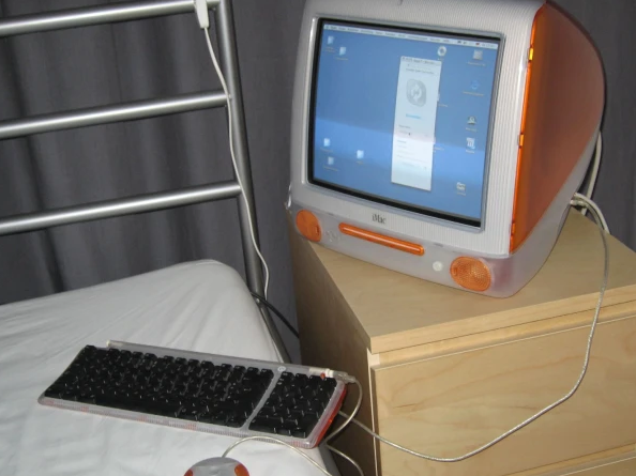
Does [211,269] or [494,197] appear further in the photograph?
[211,269]

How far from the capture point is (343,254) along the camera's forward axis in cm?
112

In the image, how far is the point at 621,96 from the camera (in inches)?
59.0

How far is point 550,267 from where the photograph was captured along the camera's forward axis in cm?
102

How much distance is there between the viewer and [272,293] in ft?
4.98

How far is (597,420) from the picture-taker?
1.02 m

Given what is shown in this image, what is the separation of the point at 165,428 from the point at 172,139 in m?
0.63

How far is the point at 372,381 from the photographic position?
36.8 inches

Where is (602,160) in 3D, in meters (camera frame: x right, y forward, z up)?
(0.56, 1.54, 0.15)

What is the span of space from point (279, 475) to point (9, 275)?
2.71 feet

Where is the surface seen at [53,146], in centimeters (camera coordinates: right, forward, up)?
(-44, 133, 15)

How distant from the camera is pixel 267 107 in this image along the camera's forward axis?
1.39 metres

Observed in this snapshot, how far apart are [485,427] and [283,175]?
0.63 m

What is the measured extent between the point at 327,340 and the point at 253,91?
1.52ft

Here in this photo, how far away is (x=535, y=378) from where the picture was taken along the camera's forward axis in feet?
3.19

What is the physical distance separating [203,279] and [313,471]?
0.46 metres

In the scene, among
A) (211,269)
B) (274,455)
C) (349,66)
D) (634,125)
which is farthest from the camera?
(634,125)

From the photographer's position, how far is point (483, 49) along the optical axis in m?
0.89

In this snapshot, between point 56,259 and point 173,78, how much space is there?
0.39m

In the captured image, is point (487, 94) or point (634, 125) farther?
point (634, 125)

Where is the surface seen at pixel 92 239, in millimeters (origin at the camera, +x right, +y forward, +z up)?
(-398, 1412, -2)

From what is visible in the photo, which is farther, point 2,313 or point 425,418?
point 2,313

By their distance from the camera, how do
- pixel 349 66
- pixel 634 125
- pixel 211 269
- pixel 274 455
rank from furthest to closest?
pixel 634 125 > pixel 211 269 > pixel 349 66 > pixel 274 455
